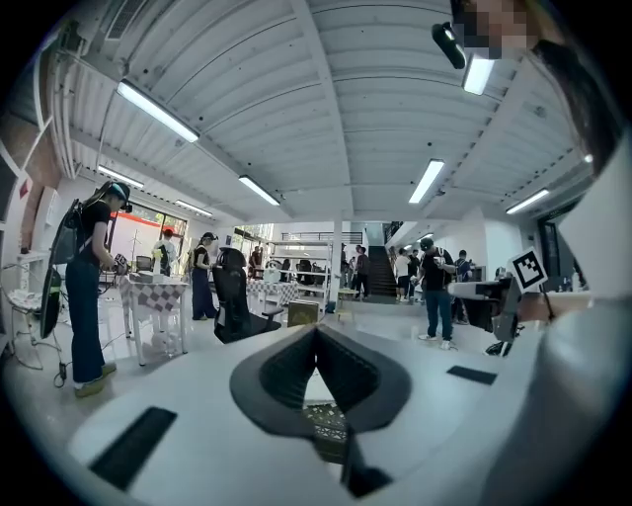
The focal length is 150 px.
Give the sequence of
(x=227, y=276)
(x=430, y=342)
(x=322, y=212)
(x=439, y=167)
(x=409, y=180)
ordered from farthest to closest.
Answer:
(x=322, y=212), (x=409, y=180), (x=430, y=342), (x=439, y=167), (x=227, y=276)

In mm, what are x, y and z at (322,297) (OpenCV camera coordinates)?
(239, 1409, 4386)

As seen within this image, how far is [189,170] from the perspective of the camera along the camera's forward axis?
237.7 centimetres

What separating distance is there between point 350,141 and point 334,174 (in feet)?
2.74

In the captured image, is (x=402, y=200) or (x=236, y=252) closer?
(x=236, y=252)

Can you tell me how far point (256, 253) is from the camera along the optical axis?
13.611 ft

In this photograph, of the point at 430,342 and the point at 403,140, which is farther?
the point at 430,342

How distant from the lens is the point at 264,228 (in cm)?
485.2

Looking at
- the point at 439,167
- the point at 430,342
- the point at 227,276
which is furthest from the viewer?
the point at 430,342

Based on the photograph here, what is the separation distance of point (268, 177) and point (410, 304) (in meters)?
4.83

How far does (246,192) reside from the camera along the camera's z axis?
3434mm

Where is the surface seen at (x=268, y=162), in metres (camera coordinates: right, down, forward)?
(-0.841, -1.617, 2.408)

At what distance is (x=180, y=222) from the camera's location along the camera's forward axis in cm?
410.1

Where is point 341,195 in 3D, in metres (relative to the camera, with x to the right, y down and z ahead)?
(0.632, -1.338, 3.381)

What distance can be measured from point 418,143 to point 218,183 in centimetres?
400.1

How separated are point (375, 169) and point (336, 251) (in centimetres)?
235.4

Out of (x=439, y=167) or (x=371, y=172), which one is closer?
(x=439, y=167)

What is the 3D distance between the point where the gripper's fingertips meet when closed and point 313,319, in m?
0.70

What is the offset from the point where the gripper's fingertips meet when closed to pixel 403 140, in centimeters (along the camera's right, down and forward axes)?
(126.0, -163.6, 153.9)

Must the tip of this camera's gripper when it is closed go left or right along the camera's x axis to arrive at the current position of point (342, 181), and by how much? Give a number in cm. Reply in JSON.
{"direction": "right", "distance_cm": 55.8}

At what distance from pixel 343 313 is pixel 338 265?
57.81 inches

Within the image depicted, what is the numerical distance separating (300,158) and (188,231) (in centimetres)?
444.4

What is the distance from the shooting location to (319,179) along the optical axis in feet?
9.46

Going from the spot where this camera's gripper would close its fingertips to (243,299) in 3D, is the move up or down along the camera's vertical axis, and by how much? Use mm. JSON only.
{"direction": "down", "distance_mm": 334}

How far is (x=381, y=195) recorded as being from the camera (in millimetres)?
3184

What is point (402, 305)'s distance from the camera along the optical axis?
3.63 m

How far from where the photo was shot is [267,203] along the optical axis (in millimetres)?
4023
